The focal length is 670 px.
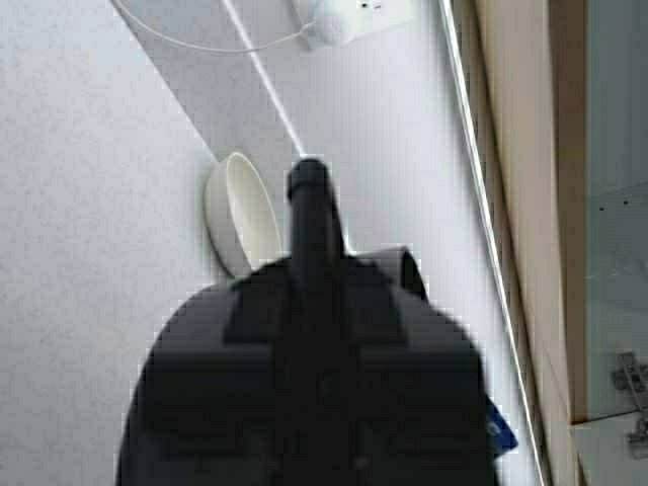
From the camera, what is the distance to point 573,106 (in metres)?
0.346

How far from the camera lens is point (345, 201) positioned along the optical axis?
82.4 cm

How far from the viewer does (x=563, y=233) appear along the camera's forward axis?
18.31 inches

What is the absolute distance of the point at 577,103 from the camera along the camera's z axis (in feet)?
1.127

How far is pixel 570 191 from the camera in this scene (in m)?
0.419

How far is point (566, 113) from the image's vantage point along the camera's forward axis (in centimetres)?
35.5

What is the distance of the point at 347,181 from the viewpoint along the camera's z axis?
796 millimetres

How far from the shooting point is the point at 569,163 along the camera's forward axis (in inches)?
15.49
